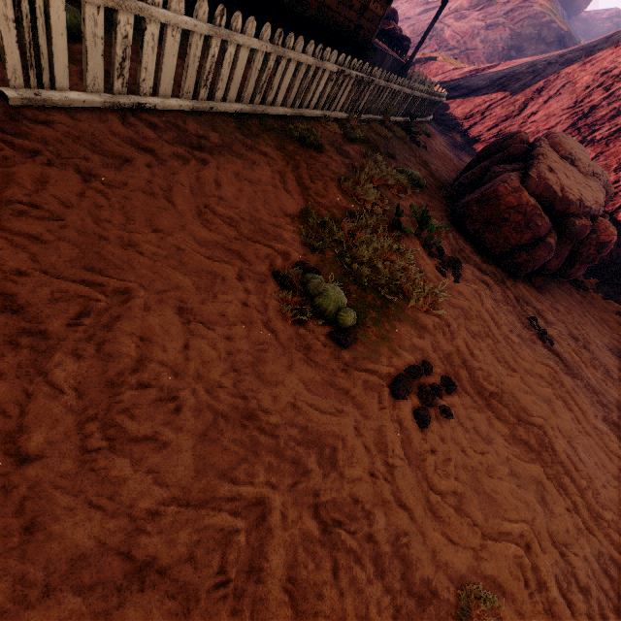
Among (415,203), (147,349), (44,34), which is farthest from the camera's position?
(415,203)

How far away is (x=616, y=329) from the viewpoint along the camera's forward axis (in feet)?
22.7

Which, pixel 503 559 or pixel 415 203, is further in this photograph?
pixel 415 203

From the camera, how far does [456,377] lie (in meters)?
2.95

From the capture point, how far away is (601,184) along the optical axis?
20.0 feet

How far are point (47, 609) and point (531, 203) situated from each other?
6544mm

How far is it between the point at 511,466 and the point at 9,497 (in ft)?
10.5

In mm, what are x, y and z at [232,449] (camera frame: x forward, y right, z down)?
(1631, -410, 731)

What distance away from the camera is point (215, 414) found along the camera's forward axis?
5.58 ft

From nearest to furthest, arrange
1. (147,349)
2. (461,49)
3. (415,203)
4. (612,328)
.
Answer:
(147,349) → (415,203) → (612,328) → (461,49)

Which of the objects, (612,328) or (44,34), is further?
(612,328)

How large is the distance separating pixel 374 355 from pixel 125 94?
3.37 m

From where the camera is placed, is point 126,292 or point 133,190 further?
point 133,190

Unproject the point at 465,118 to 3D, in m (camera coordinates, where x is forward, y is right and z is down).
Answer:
(13.92, 6.94, -8.59)

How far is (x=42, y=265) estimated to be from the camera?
5.69 feet

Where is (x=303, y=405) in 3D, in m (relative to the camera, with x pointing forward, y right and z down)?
(1.96, -0.05, 0.60)

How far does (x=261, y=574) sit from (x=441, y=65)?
28233 mm

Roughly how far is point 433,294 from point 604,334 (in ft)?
17.8

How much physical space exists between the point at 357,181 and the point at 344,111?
119 inches

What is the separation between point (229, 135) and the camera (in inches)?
146

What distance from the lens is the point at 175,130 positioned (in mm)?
3273

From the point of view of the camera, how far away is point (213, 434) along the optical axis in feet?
5.37

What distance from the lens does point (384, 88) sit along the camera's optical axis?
7.11m
